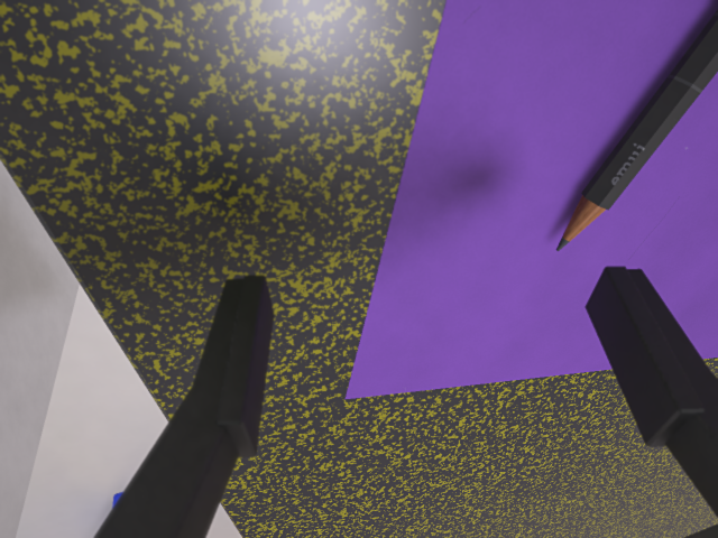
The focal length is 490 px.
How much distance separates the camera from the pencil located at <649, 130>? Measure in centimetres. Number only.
14.8
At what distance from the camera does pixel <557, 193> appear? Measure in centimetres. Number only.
16.4
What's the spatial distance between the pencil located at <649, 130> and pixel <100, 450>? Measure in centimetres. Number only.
176.0
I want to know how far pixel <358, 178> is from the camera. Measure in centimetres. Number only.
14.0
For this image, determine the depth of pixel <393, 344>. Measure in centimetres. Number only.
18.7
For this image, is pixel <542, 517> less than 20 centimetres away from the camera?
No
